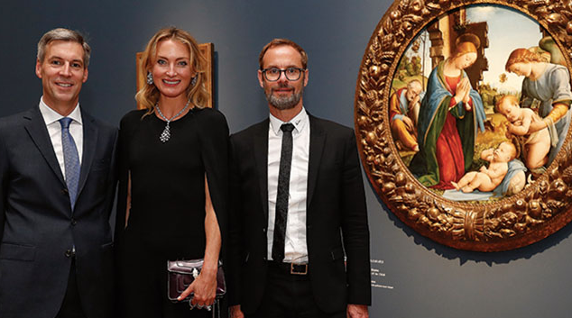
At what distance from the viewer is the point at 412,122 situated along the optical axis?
2.82m

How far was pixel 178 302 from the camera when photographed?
86.0 inches

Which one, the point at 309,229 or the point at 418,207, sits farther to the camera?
the point at 418,207

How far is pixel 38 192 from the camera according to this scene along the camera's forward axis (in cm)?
214

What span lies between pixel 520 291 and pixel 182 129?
1785 millimetres

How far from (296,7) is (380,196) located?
1.24m

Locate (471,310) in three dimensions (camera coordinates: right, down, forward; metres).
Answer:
(0.94, 0.77, 2.71)

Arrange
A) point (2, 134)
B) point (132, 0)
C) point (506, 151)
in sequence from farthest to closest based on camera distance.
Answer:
point (132, 0) → point (506, 151) → point (2, 134)

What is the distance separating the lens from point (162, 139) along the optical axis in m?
2.26

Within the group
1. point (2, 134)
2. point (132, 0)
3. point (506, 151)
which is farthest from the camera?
point (132, 0)

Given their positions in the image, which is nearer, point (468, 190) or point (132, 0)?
point (468, 190)

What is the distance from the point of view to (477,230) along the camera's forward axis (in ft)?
8.52

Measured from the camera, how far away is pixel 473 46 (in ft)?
8.71

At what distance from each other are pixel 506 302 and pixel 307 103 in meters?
1.51

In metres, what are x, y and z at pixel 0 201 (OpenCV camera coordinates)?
(-1.14, 0.17, 2.14)

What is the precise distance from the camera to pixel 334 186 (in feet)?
7.70

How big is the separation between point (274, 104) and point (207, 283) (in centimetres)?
83

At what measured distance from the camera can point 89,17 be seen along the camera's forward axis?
397 cm

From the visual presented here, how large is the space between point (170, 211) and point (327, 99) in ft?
4.20

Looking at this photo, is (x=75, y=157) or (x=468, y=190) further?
(x=468, y=190)

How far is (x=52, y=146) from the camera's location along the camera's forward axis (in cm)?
222

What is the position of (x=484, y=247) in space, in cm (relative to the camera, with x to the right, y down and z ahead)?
(97, 43, 262)

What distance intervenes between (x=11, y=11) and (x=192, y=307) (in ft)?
10.9
